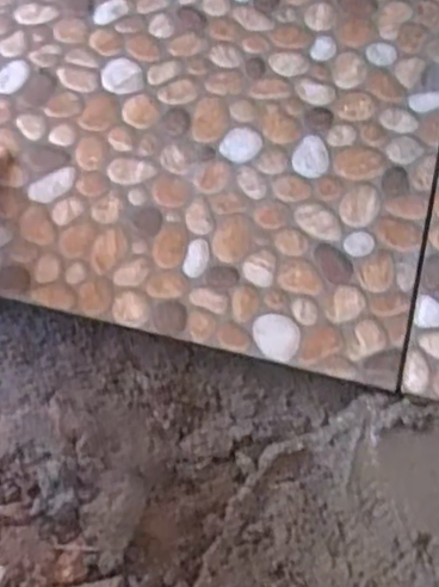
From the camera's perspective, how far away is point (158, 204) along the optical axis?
1.758 feet

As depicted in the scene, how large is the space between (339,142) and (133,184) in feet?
0.509

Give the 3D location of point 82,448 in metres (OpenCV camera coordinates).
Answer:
(-0.090, 0.101, 0.507)

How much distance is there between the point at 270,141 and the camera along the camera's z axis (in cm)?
55.0

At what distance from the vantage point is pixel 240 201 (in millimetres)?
536

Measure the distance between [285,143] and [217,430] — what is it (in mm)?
212

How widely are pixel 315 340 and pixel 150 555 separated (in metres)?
0.177

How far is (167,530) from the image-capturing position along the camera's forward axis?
0.507 metres

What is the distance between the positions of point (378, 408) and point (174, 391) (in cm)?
13.9

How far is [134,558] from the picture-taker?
1.657 ft

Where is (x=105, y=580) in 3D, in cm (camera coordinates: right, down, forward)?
(-7.2, 18.3, 49.8)

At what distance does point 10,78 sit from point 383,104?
0.287 metres

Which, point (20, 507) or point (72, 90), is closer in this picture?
point (20, 507)

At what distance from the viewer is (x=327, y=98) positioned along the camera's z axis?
558mm

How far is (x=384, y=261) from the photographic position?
517mm

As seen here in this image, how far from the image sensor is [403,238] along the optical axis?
1.715 feet

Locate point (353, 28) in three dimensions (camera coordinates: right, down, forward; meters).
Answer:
(0.107, -0.212, 0.581)

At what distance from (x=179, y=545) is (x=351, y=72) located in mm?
364

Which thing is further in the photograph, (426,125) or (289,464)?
(426,125)

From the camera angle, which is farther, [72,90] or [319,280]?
[72,90]

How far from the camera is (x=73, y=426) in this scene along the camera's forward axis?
20.12 inches
